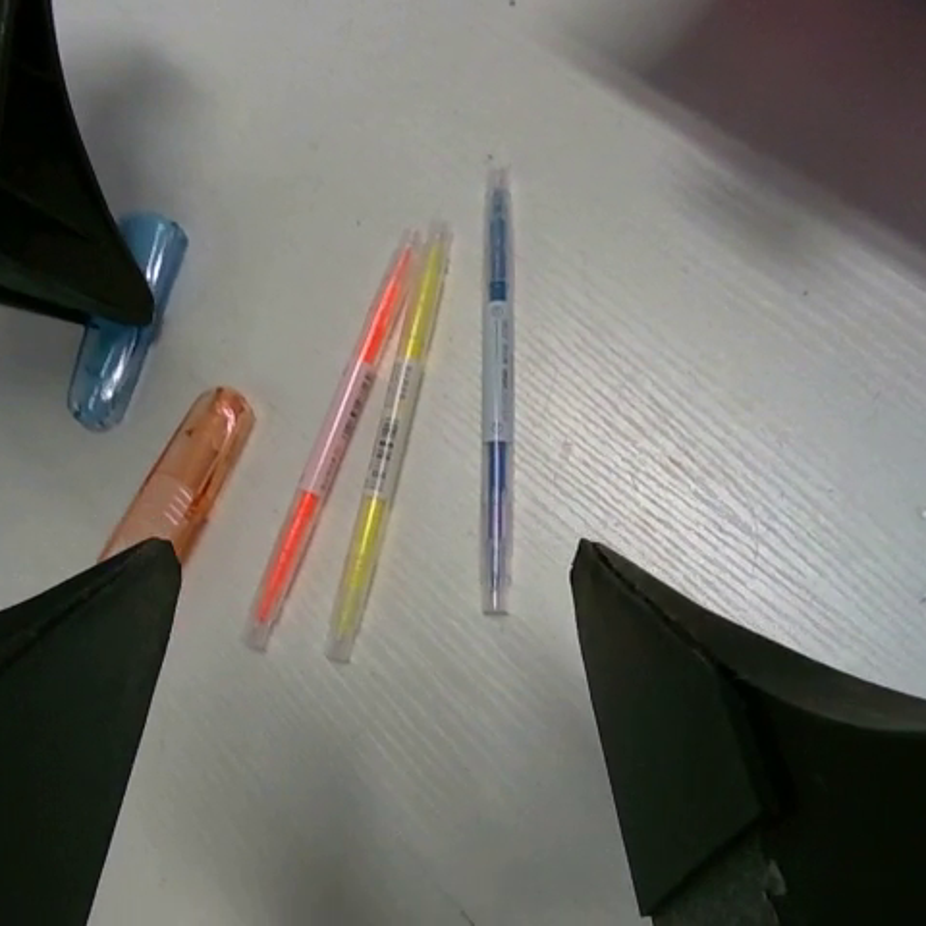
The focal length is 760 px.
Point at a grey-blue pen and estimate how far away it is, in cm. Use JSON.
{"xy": [496, 313], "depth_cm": 25.1}
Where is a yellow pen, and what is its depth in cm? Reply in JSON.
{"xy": [433, 269], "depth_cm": 26.4}
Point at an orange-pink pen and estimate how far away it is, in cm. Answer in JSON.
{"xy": [348, 406], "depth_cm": 25.8}
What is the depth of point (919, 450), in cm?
21.7
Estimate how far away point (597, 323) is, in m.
0.249
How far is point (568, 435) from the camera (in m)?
0.243
